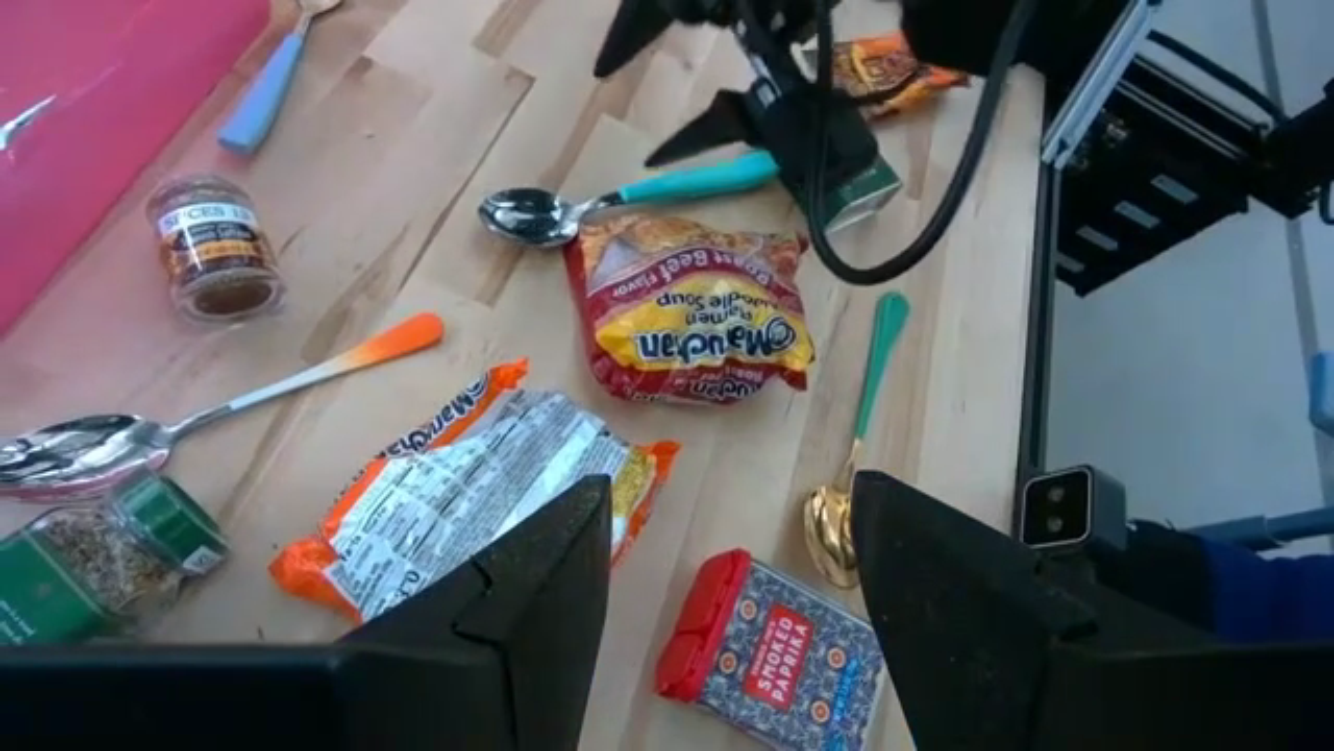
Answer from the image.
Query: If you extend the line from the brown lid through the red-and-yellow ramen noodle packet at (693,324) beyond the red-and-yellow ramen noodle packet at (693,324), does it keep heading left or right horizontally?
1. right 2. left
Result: 1
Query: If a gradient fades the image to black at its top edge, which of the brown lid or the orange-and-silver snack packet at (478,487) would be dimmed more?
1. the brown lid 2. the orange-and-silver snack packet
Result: 1
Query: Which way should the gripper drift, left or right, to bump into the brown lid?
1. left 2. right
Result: 1
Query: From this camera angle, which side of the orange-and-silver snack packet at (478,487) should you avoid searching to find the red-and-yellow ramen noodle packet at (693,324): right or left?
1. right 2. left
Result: 2
